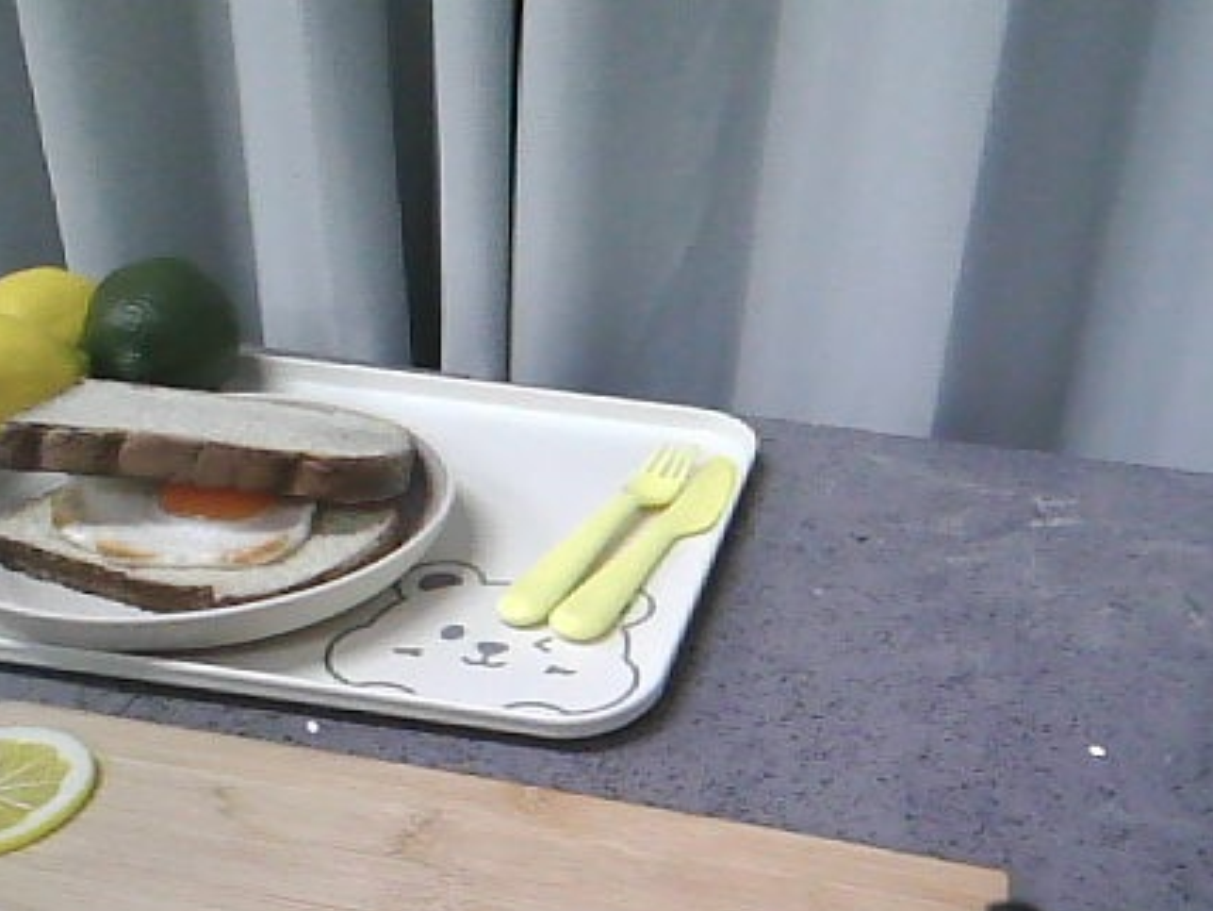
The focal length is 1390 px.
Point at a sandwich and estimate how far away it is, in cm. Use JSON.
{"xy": [193, 499], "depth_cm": 53.1}
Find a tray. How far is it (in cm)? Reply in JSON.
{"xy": [428, 654], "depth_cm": 51.0}
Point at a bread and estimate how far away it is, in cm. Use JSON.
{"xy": [156, 434], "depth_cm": 51.1}
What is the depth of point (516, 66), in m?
0.661
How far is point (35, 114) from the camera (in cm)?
75.7
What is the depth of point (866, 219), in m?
0.689
